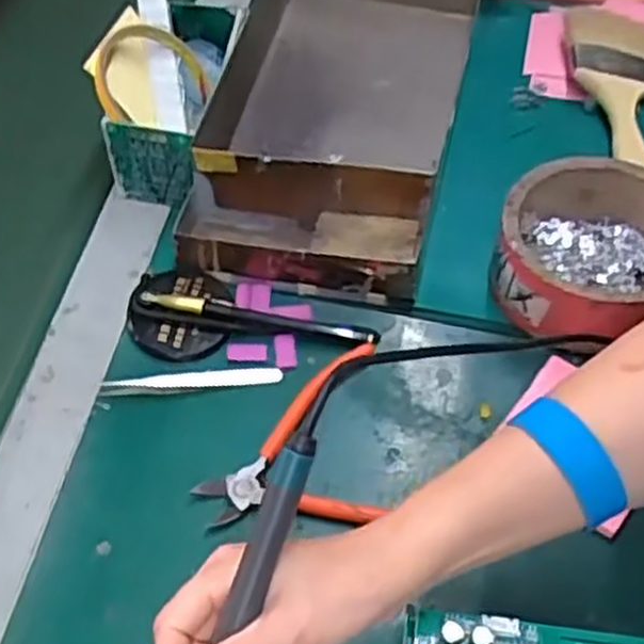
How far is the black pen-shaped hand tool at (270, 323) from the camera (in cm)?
54.1
